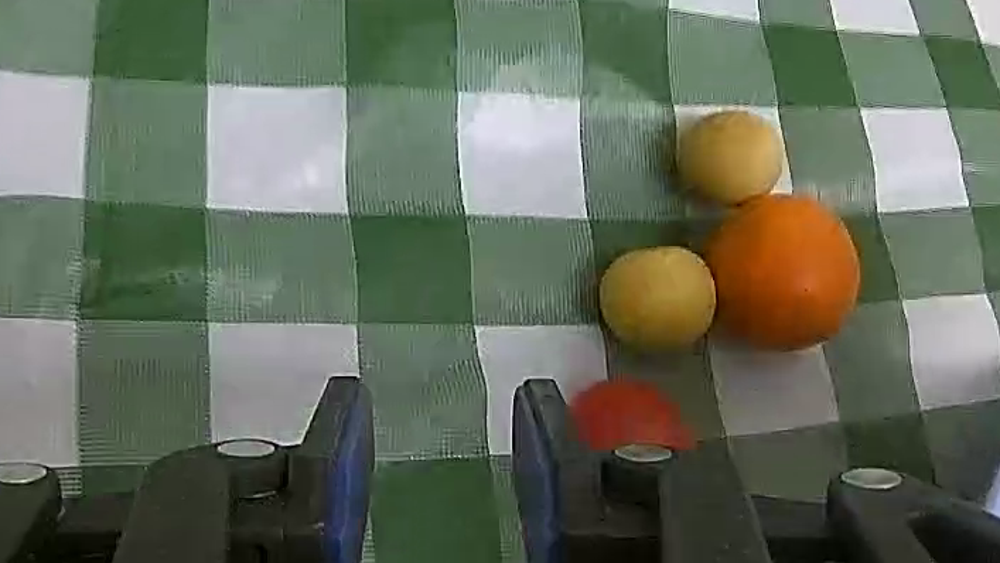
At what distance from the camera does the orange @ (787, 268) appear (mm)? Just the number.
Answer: 240
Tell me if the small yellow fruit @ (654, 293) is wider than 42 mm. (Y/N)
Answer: N
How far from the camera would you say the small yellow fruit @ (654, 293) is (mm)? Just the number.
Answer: 241
